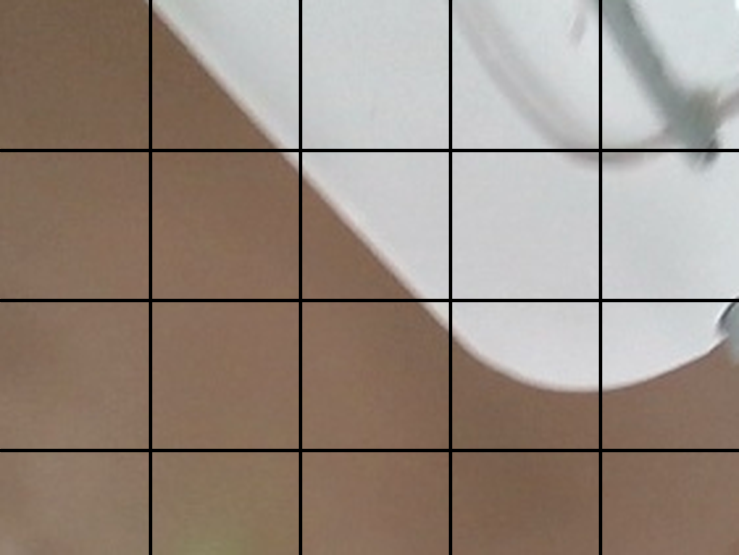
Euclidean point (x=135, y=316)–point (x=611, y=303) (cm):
31
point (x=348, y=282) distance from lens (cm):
57
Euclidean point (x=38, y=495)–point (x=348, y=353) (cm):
26
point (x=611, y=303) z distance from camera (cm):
37
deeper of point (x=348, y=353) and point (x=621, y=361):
point (x=348, y=353)
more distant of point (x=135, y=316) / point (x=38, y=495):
point (x=38, y=495)
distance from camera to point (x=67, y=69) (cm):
49
